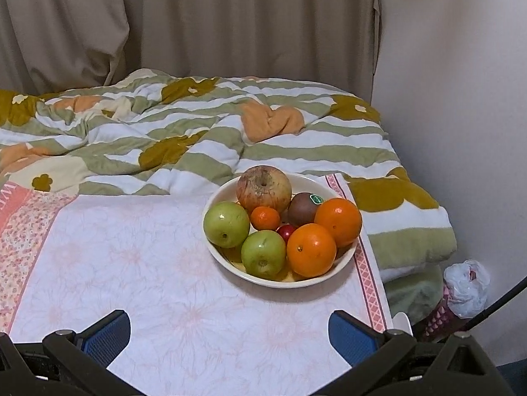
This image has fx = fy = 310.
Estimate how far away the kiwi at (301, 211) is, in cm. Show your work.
Actual span ~ 4.8 cm
Opposite edges: (295, 226), (310, 193)
Span in the image = sqrt((310 - 295)**2 + (226 - 193)**2) = 36 px
Distance from the camera = focal length * actual span / span in the image = 310 * 4.8 / 36 = 41.3 cm
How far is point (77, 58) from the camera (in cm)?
117.1
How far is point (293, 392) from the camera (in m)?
0.286
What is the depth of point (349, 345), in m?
0.110
